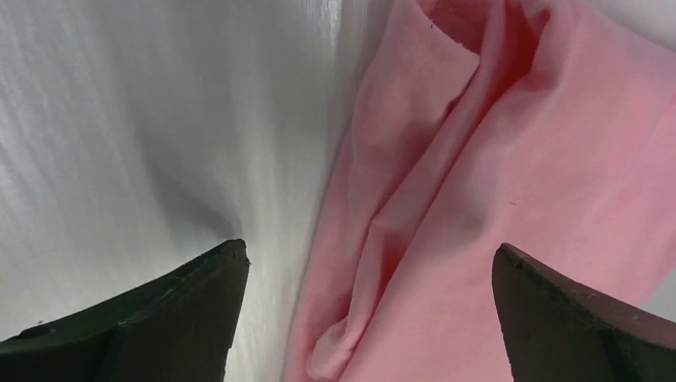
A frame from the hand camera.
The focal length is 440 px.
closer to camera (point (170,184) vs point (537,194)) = point (170,184)
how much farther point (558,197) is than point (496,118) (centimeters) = 3
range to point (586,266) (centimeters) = 21
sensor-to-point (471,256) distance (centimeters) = 15
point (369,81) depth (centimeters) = 14
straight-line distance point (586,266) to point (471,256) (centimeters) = 10
